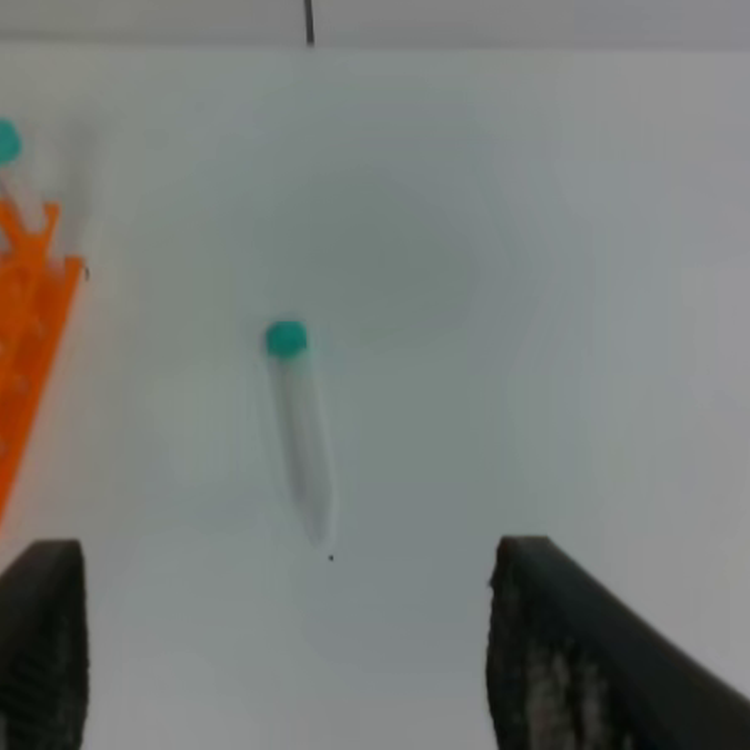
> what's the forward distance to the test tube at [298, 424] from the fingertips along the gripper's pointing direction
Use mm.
345 mm
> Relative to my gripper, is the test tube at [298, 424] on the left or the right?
Right
